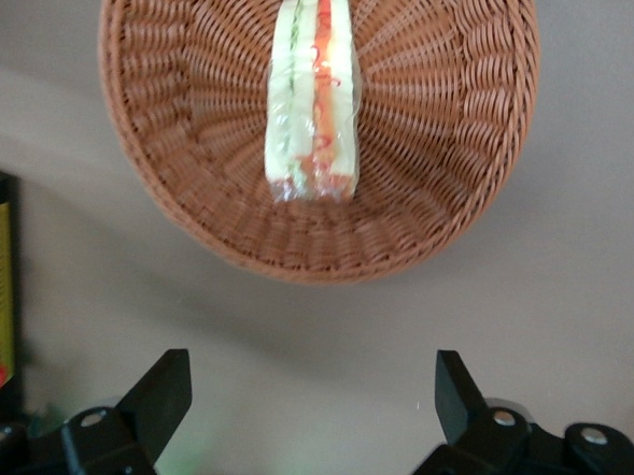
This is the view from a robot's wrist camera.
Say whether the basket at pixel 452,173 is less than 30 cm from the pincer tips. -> Yes
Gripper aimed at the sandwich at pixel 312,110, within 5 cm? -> No
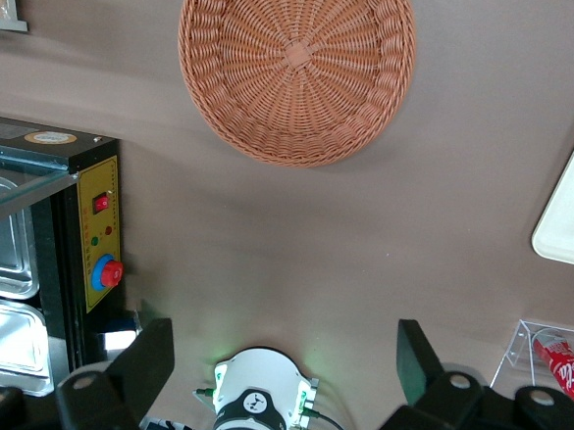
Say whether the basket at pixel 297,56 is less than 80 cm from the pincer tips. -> Yes
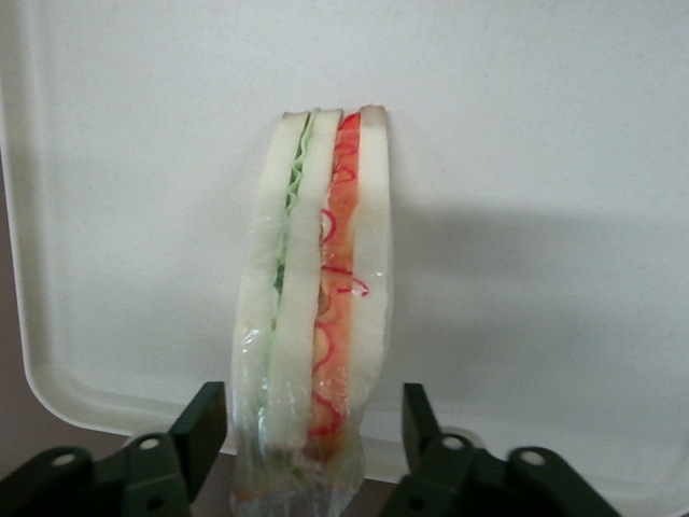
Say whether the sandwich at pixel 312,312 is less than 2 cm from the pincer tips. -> No
